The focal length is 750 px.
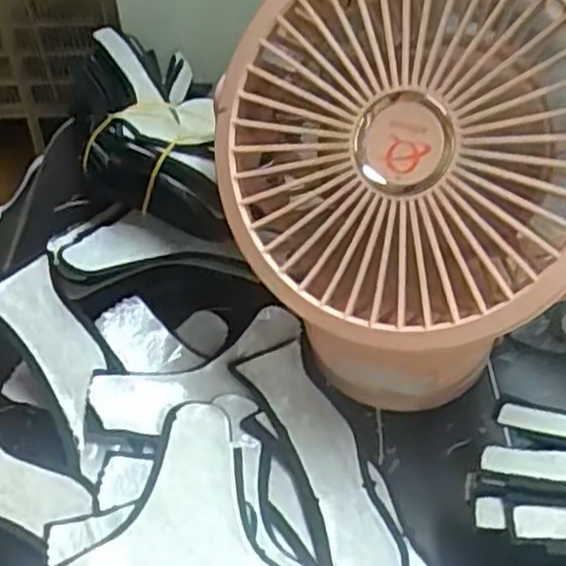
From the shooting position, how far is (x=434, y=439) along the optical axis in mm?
296

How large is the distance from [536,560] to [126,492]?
5.77 inches

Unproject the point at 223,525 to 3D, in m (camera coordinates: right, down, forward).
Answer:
(-0.021, 0.084, 0.256)

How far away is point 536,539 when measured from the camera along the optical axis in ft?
0.738

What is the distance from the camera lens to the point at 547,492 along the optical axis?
0.233 meters

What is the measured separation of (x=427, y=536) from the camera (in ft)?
0.876

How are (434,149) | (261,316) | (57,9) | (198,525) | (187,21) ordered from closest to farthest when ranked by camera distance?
(434,149), (198,525), (261,316), (187,21), (57,9)

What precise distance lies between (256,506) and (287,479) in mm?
16

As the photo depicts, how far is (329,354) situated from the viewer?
30.2 cm

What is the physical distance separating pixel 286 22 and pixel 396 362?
0.131m

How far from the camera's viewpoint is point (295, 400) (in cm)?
29.7

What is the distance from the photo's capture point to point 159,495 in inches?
10.22

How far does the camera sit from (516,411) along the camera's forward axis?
26.1 cm

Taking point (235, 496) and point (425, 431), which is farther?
point (425, 431)

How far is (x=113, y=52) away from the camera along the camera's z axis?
39.6 centimetres

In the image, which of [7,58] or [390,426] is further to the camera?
[7,58]

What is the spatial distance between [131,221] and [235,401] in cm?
9.1

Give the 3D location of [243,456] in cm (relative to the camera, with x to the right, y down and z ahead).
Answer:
(-1.4, 6.4, 27.7)

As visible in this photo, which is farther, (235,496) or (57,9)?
(57,9)

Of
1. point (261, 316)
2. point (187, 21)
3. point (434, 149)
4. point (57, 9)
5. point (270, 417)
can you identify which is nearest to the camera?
point (434, 149)

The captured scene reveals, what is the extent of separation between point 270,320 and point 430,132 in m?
0.122

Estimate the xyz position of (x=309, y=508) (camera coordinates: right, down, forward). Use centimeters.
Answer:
(1.0, 8.2, 26.9)

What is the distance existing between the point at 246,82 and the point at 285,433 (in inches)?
5.18
